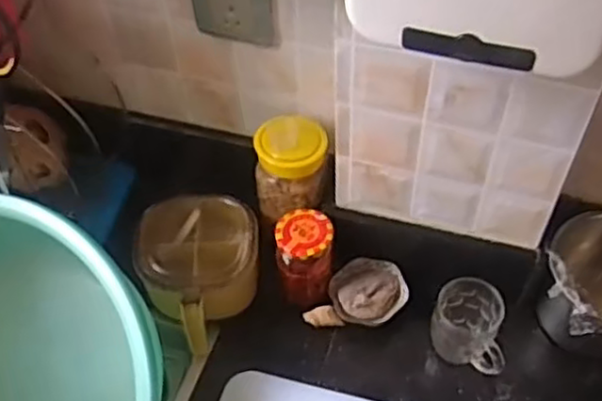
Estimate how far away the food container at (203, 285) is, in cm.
81.0
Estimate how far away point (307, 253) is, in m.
0.765
